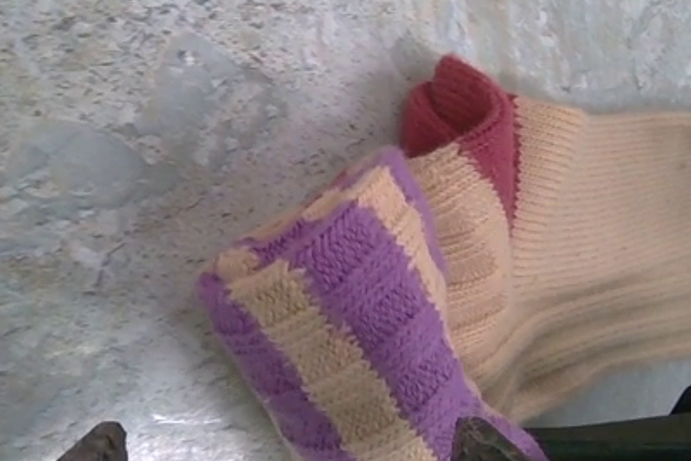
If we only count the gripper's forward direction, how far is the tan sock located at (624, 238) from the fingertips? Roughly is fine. 0.09 m ahead.
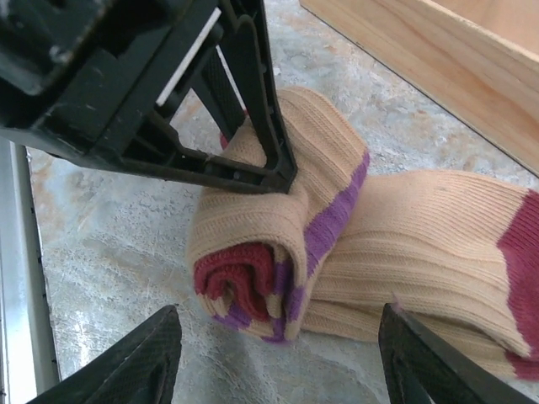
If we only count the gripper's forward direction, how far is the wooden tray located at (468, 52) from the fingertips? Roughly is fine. 0.14 m ahead.
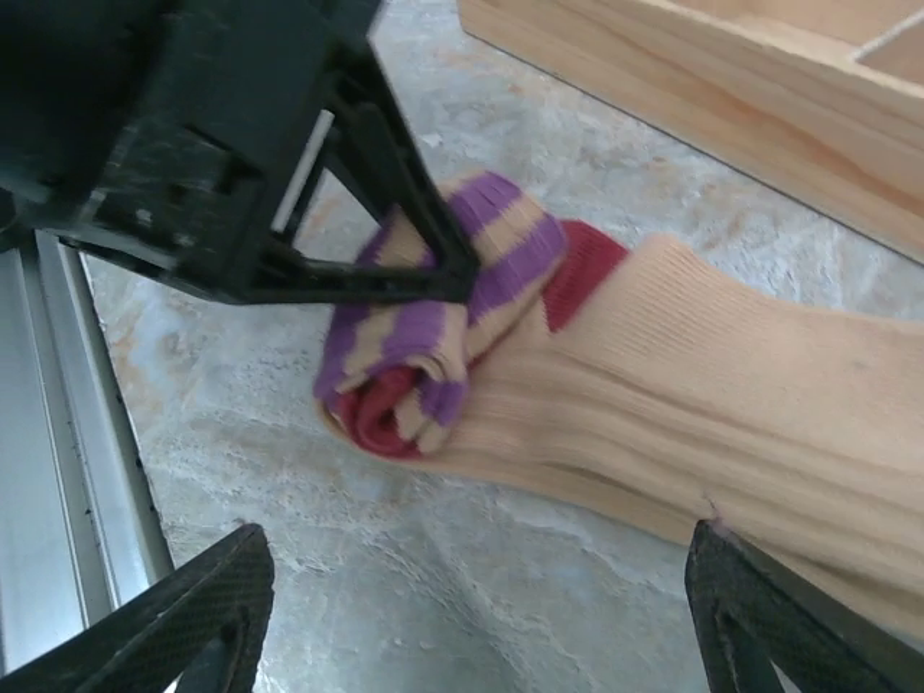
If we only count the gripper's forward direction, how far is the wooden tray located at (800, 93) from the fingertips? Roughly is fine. 0.14 m ahead.
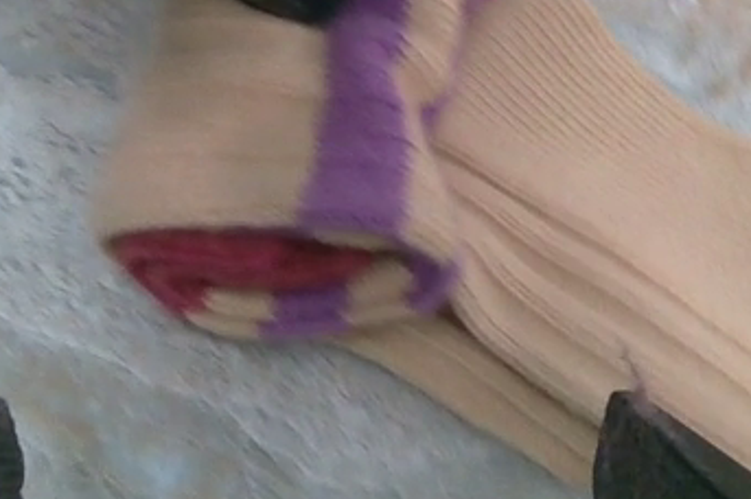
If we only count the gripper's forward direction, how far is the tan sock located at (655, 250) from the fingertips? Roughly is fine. 0.05 m ahead.
